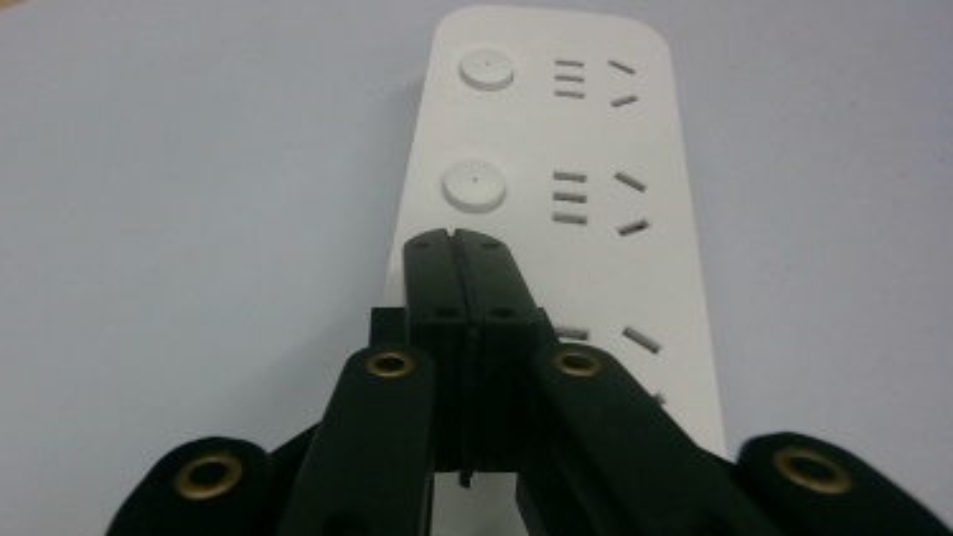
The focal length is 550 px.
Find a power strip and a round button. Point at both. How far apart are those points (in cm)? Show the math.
Power strip: at (547, 168), depth ~ 13.4 cm
Round button: at (486, 69), depth ~ 15.0 cm
Offset in the image plane ~ 3.3 cm
Depth offset = 15.0 - 13.4 = 1.6 cm
Straight-line distance = sqrt(offset in the image plane**2 + depth offset**2) = sqrt(3.3**2 + 1.6**2) = 3.7 cm
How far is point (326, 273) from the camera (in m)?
0.157
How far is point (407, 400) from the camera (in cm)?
6.9
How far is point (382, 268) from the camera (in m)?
0.157
